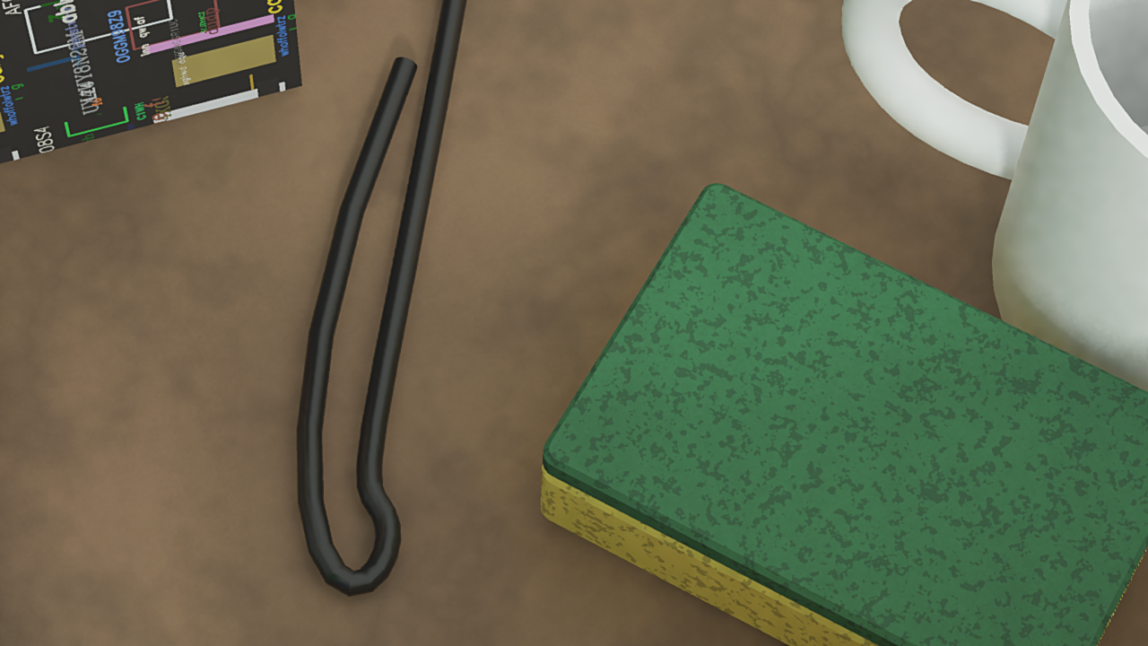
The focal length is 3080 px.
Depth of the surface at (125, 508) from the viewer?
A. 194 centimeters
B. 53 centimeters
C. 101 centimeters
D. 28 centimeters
B
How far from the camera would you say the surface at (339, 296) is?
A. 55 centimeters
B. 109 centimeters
A
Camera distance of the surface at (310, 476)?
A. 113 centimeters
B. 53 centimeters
B
